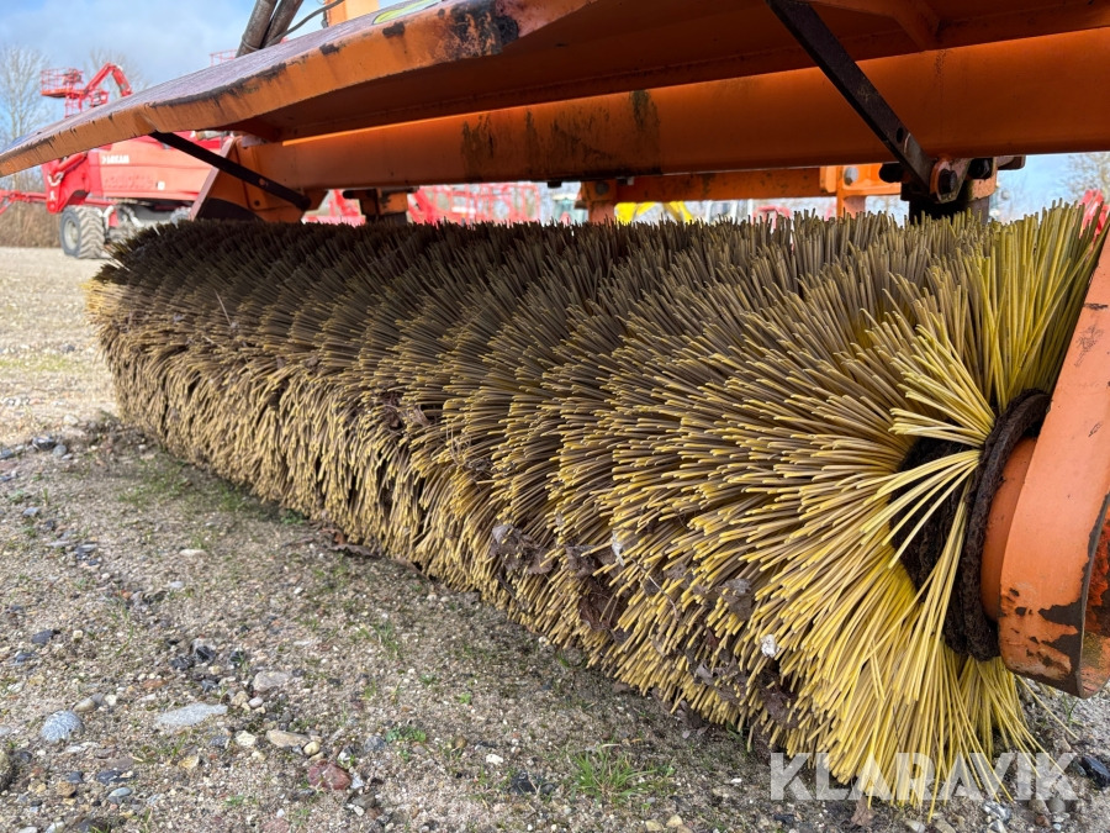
**What depth would a depth sensor at the camera report for the orange metal frame located at (727, 127)? (in m) Reply in plain English.**
The range from the camera to the orange metal frame located at (727, 127) is 2.34 metres.

